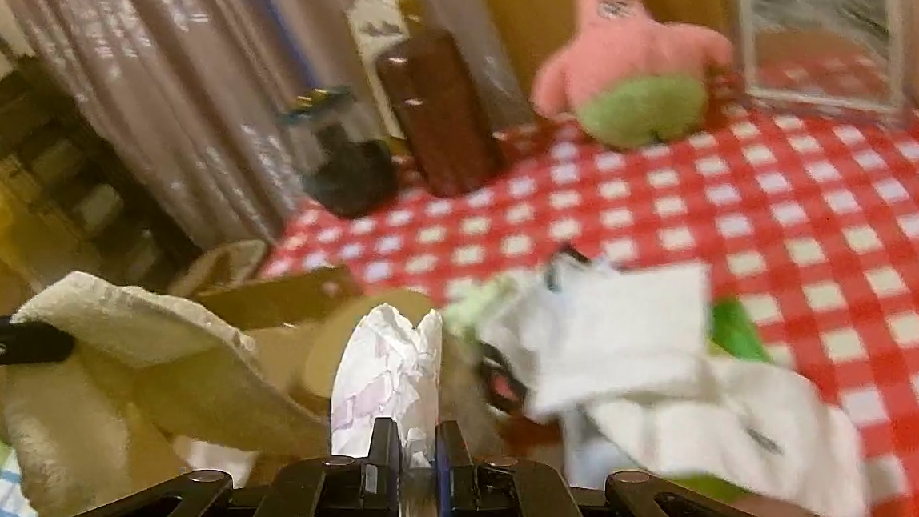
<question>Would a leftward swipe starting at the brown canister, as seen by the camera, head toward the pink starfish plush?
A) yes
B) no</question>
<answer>B</answer>
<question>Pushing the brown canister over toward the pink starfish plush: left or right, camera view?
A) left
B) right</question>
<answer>B</answer>
